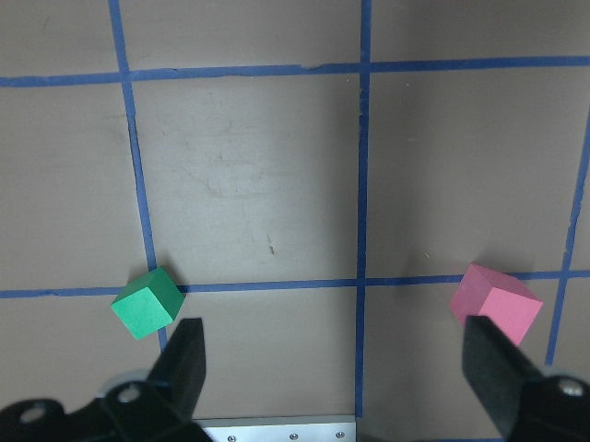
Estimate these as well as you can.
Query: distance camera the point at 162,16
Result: around 0.411m
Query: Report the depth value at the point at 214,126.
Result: around 0.445m
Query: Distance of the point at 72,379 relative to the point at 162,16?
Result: around 0.446m
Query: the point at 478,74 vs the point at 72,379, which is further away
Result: the point at 72,379
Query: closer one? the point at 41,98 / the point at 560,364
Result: the point at 41,98
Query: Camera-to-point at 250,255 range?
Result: around 0.492m
